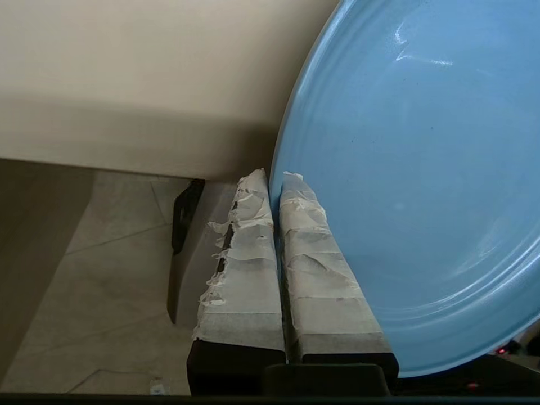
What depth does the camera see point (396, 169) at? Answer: 17.0 cm
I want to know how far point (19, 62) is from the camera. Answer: 12.1 cm
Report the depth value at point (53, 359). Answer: 122.0 cm
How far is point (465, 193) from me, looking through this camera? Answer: 18.9 cm
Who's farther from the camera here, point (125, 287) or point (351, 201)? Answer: point (125, 287)
